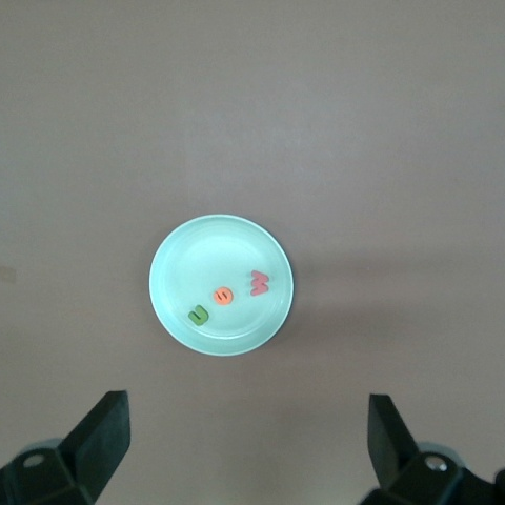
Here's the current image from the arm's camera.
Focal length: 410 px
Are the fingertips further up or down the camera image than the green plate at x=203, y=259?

Down

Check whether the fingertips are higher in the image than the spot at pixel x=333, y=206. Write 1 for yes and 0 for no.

0

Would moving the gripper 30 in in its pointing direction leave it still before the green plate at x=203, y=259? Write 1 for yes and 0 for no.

0

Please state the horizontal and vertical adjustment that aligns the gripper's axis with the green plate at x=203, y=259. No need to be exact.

Left 4 in / up 0 in

